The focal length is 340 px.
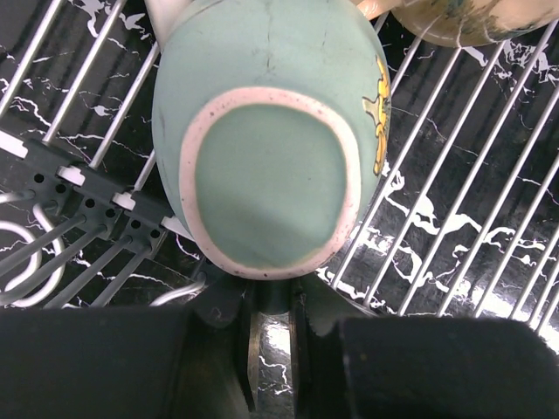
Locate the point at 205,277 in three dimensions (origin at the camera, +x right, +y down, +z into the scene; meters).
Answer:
(-0.049, 0.042, 0.221)

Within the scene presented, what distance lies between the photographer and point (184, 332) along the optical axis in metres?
0.038

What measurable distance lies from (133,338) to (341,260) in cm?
21.5

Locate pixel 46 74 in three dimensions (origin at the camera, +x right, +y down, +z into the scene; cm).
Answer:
(-13.8, -8.2, 19.9)

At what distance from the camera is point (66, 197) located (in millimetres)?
147

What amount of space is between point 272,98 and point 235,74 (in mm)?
10

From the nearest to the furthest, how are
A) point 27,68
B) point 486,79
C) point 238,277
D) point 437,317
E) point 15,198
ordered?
point 437,317 < point 238,277 < point 15,198 < point 27,68 < point 486,79

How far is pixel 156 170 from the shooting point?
0.213m

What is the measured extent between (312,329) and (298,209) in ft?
0.094

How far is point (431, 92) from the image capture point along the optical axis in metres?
0.237

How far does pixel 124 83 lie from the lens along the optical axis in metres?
0.206

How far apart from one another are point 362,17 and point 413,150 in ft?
0.527

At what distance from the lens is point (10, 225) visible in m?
0.202

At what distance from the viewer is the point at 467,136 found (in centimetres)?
24.5

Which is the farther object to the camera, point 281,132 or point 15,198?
point 15,198

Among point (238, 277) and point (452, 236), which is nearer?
point (238, 277)

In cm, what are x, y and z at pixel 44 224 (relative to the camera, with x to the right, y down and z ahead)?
(-10.0, 0.5, 14.3)

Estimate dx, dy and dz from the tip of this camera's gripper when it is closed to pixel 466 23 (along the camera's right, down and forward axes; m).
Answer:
(0.085, -0.104, 0.001)

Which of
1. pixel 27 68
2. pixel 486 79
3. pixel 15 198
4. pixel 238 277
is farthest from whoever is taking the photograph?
pixel 486 79

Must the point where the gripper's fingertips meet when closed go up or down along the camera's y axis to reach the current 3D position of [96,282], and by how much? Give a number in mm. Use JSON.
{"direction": "down", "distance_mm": 25}

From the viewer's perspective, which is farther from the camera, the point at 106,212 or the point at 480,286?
the point at 480,286

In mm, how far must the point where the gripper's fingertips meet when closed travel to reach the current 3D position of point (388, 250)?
123

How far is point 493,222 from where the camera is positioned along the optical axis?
255 mm

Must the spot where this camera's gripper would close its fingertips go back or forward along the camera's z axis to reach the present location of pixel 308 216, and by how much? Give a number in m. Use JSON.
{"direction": "back", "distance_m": 0.068}

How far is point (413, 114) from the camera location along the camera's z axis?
0.237 metres

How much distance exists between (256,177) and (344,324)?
4.3cm

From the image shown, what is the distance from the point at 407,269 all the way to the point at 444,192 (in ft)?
0.203
